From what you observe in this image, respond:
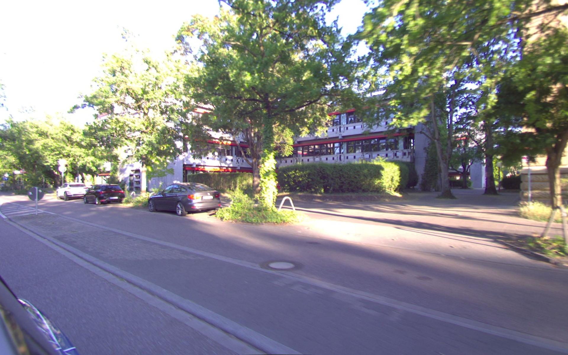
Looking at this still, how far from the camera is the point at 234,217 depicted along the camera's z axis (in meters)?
11.6

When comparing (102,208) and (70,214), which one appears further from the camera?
(102,208)

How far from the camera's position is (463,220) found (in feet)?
36.1

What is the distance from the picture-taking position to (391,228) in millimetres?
9481

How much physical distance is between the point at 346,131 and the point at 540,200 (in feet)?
101

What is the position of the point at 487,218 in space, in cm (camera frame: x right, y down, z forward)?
(805, 158, 1140)

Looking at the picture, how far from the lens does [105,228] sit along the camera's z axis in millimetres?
9629

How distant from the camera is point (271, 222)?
34.4ft

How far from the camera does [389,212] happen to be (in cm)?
1427

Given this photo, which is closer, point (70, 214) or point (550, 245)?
point (550, 245)

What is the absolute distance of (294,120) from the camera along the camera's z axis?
14.9 meters

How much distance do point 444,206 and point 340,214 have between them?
7.31 m

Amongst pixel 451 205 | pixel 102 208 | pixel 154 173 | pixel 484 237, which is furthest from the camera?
pixel 154 173

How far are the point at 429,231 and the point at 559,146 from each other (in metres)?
6.70

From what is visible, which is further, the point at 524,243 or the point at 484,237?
the point at 484,237

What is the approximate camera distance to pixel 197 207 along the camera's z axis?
42.9 feet

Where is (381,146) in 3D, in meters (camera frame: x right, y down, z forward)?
(14.41, -4.08, 41.74)

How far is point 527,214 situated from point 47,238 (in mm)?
16287

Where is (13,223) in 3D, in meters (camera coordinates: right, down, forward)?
(-9.84, 1.71, 10.92)

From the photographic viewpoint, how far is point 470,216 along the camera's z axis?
39.9ft

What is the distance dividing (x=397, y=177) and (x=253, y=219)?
13.7 m

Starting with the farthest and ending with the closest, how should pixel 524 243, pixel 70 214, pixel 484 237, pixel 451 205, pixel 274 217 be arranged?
pixel 451 205
pixel 70 214
pixel 274 217
pixel 484 237
pixel 524 243

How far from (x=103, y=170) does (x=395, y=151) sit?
1640 inches
